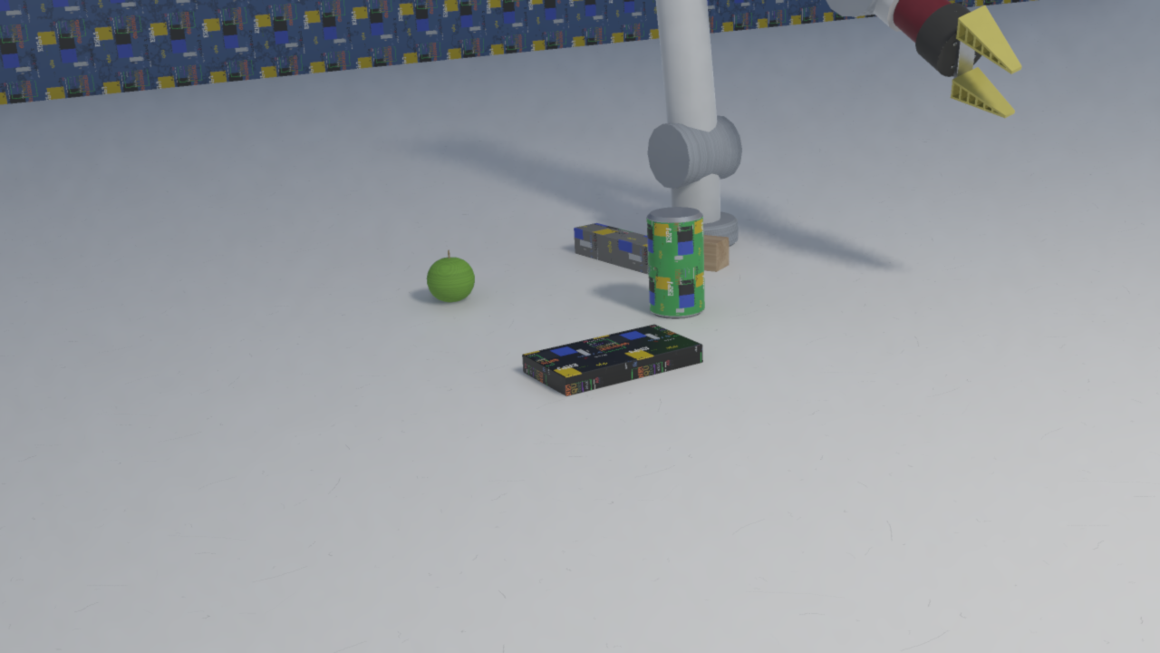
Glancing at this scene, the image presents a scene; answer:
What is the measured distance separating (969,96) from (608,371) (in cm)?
52.8

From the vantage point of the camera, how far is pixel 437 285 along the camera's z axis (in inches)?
64.56

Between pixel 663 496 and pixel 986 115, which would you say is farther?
pixel 986 115

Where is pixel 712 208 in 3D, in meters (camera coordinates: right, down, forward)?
(0.188, -0.167, 1.863)

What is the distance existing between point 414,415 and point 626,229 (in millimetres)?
790

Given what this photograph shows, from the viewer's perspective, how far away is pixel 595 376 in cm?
133.3

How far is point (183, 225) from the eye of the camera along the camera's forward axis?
218.2cm

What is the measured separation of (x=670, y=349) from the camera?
1.380 meters

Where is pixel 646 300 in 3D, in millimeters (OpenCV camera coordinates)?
(83, -32, 1633)

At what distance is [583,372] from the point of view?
4.347 feet

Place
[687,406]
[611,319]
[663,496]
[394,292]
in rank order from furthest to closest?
[394,292] > [611,319] > [687,406] > [663,496]

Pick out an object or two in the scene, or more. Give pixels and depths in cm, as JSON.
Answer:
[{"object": "block", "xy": [715, 252], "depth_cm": 173.9}]

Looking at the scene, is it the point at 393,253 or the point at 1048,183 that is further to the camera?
the point at 1048,183

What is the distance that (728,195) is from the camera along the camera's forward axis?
2.206 metres

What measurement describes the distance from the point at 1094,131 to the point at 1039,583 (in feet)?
6.341

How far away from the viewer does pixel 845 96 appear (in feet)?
10.676

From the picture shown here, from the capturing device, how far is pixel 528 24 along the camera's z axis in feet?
15.370

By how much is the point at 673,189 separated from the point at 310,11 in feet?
9.063
